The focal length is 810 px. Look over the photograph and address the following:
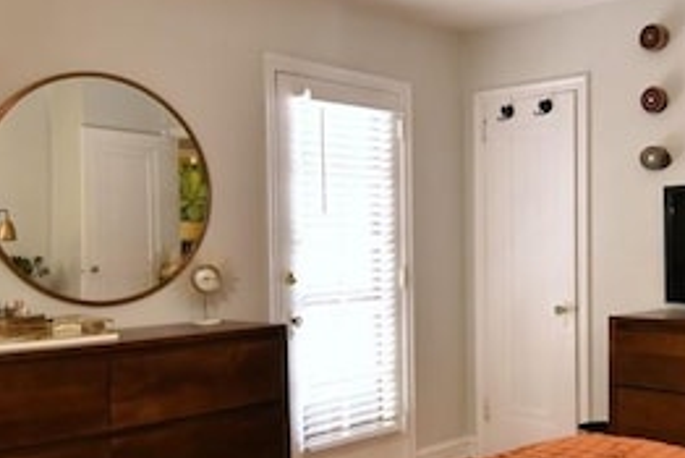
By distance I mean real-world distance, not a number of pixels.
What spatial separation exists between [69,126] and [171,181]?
0.44m

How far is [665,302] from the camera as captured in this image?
12.1ft

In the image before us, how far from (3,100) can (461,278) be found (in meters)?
2.51

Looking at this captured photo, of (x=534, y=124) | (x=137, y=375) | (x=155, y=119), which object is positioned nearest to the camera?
(x=137, y=375)

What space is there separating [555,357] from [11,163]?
269cm

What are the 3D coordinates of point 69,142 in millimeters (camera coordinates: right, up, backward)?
(-987, 316, -3323)

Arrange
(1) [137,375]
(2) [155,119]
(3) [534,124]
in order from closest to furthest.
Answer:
(1) [137,375] → (2) [155,119] → (3) [534,124]

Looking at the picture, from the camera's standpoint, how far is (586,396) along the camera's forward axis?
13.5 feet

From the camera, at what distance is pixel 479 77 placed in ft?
15.3

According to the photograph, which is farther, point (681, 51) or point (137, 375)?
point (681, 51)

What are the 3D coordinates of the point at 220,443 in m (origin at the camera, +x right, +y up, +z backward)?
(-0.42, -0.79, -3.09)

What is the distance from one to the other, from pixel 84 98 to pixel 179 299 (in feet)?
2.87

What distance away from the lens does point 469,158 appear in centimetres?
469

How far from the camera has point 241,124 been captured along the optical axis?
12.5 feet

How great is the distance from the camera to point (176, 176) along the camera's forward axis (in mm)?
3584

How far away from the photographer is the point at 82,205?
3347mm

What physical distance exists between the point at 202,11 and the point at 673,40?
7.14ft

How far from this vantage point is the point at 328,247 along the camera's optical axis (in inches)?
160

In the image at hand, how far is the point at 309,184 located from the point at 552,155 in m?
1.31

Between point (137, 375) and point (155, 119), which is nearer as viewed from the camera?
point (137, 375)

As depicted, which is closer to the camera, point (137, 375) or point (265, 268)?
point (137, 375)

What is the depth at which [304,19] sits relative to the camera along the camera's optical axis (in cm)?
406

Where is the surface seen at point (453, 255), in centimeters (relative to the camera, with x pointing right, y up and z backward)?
(66, -15, -465)
